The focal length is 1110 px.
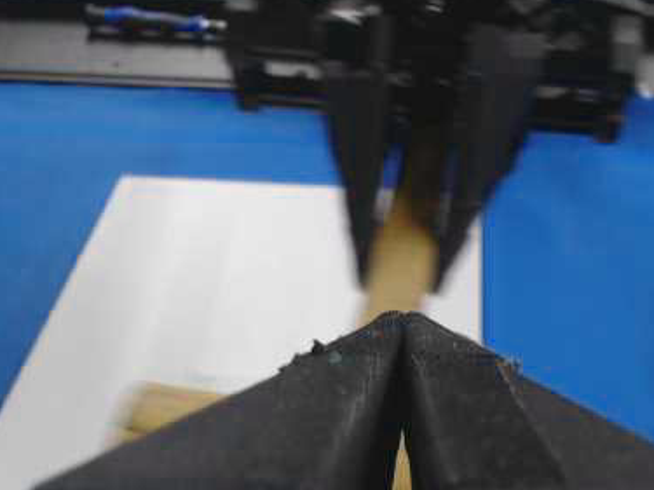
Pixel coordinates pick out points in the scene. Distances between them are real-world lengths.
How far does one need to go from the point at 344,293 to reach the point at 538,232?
0.134 m

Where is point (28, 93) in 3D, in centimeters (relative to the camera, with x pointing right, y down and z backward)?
(-20.9, -10.6, -79.8)

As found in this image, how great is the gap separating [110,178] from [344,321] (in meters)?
0.208

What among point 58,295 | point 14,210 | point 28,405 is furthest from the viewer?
point 14,210

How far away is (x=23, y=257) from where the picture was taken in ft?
2.073

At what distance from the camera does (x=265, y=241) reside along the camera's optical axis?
638 mm

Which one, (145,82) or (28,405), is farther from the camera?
(145,82)

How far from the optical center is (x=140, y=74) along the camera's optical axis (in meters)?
0.849

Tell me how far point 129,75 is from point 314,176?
0.191 meters

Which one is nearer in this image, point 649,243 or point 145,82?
point 649,243

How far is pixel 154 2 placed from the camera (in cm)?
94.9

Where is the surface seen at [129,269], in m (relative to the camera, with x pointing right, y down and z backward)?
(-0.108, 0.014, -0.616)

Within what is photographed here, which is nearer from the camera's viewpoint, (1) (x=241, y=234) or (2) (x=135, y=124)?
(1) (x=241, y=234)

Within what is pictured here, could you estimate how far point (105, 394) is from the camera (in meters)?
0.133

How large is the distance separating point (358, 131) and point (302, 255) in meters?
0.286

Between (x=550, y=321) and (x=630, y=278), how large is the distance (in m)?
0.066

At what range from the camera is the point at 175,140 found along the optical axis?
29.32 inches

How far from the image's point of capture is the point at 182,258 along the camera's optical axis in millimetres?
624

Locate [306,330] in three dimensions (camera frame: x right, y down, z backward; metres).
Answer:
(-0.011, 0.044, -0.570)

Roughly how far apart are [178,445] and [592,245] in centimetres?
58.8

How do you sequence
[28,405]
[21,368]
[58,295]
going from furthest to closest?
[58,295] > [21,368] > [28,405]

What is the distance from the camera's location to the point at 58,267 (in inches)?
24.55

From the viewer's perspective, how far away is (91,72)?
842 millimetres
